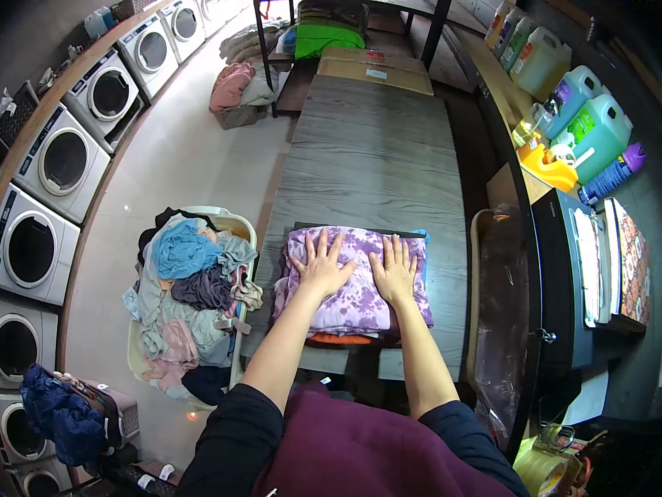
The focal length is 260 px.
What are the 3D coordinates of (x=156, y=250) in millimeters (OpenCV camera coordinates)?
(-443, -2, 539)

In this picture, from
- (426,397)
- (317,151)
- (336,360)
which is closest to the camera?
(426,397)

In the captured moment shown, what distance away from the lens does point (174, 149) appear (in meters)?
1.524

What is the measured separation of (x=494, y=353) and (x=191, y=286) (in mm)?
852

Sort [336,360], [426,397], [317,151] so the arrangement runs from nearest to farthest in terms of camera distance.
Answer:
[426,397] < [336,360] < [317,151]

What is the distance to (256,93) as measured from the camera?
133.1 centimetres

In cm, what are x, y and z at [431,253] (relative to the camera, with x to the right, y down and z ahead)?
(28.5, 1.1, 68.1)

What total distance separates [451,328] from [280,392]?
1.615 ft

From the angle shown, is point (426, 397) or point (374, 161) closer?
point (426, 397)

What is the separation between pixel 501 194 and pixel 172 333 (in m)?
1.361

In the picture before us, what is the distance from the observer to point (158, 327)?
51.9 cm

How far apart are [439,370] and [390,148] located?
2.194 feet

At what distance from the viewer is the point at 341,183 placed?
0.721 metres

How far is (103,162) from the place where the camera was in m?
1.277

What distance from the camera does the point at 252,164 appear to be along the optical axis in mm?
1523

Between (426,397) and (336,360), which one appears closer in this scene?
(426,397)

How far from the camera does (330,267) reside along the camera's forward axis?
0.514 meters

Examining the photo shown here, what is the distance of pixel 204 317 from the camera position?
550 mm

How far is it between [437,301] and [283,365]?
1.553ft

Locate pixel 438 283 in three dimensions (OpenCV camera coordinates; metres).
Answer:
(0.296, 0.093, 0.651)

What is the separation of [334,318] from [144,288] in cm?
50.4

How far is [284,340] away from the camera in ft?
1.135

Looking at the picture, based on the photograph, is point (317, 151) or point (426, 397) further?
point (317, 151)
